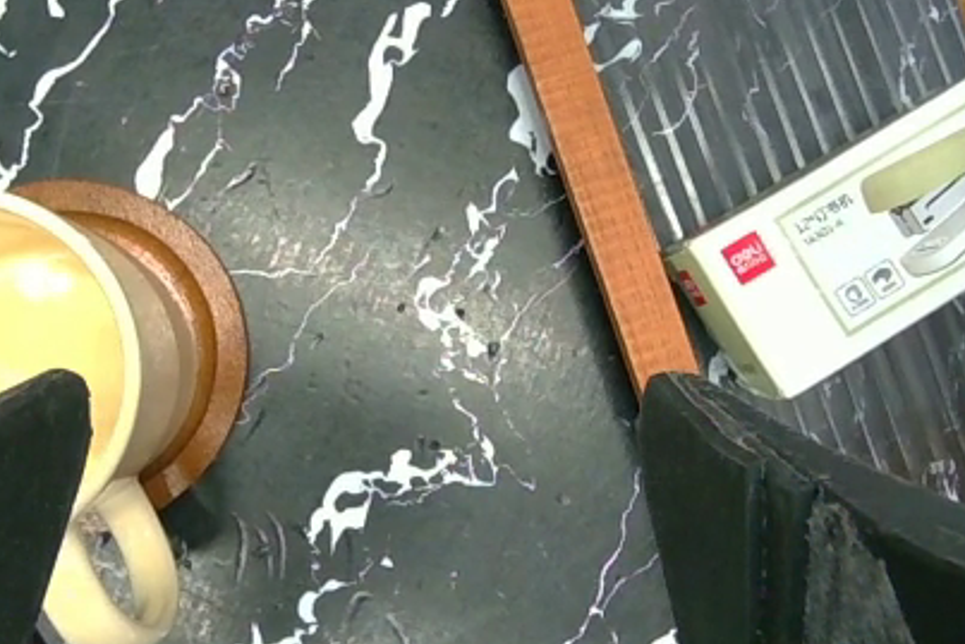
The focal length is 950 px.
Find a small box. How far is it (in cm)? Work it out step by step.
Position in the image: (851, 250)
Edges: (820, 164), (911, 321)
Size in the image = √((911 - 820)² + (321 - 164)²) = 181 px
True size ≈ 5.4 cm
Distance from the camera = focal length · true size / size in the image = 950 · 5.4 / 181 = 28.3 cm
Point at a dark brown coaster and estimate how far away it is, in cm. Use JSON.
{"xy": [168, 250], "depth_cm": 29.3}
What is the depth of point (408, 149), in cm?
31.5
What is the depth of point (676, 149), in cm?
32.0
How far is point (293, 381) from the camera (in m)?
0.31
